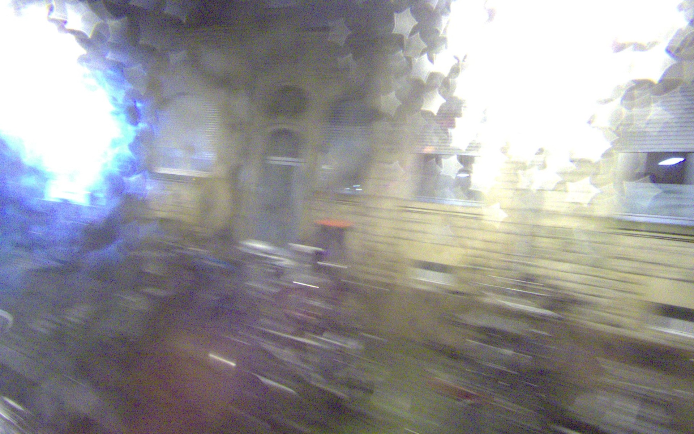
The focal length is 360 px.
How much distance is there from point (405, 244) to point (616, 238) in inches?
131

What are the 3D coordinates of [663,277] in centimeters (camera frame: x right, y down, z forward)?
(440, 68, 498)

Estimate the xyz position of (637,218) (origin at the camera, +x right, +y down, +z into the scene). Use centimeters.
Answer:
(438, -12, 542)

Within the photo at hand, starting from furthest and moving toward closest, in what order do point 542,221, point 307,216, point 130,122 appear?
1. point 307,216
2. point 542,221
3. point 130,122

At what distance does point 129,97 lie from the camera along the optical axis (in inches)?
199

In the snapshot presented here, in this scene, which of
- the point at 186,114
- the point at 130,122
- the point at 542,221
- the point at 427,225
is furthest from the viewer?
the point at 186,114

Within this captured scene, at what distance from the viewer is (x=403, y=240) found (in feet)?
23.1

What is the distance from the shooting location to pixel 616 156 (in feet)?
17.7

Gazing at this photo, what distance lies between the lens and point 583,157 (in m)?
5.57

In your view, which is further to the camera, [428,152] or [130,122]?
[428,152]

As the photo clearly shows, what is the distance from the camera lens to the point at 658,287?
5.03 m

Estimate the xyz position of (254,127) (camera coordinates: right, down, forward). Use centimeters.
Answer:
(-219, -223, 832)

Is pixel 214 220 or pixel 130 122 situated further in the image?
pixel 214 220

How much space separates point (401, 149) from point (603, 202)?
11.4 feet

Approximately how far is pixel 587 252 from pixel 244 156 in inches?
278

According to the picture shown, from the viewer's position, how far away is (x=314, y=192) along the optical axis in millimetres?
7771

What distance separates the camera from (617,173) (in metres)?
5.40

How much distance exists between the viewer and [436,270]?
6960 mm

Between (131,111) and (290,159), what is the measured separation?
3.68 meters

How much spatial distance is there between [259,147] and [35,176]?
7.13 meters

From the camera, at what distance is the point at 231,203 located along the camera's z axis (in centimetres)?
831

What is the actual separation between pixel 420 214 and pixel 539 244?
83.1 inches
